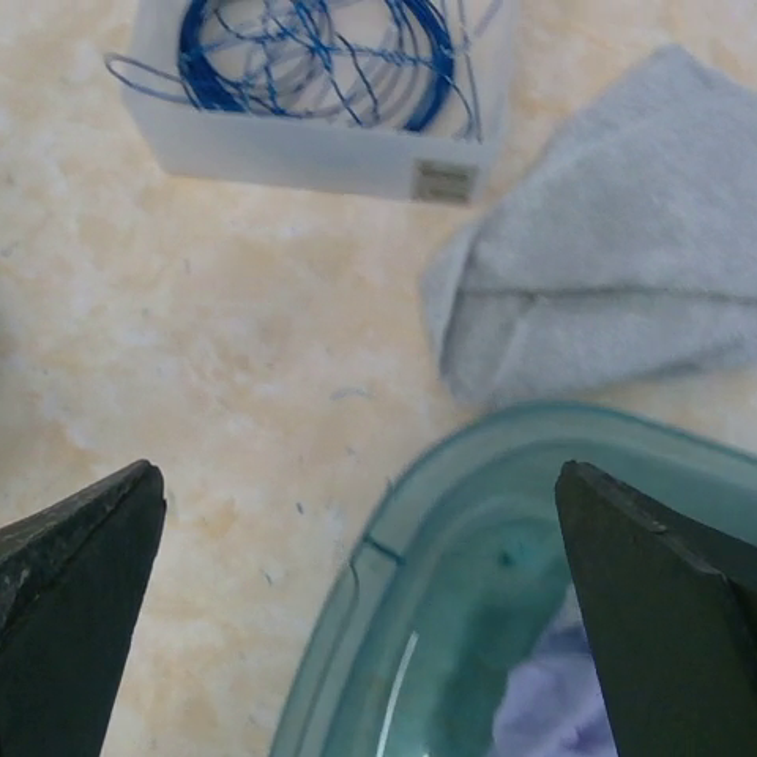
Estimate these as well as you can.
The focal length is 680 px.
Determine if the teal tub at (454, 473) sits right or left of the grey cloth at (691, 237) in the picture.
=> left
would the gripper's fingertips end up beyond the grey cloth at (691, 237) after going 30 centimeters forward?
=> yes
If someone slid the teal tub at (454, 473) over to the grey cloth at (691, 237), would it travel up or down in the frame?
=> up
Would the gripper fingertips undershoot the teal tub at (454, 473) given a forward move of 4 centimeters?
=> yes
